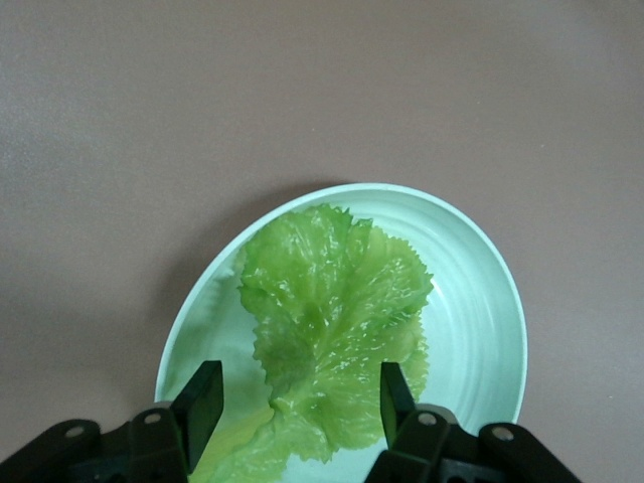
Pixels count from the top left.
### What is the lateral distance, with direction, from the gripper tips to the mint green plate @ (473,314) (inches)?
Right by 3.8 in

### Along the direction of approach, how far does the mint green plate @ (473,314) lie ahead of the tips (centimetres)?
Roughly 6.2 cm

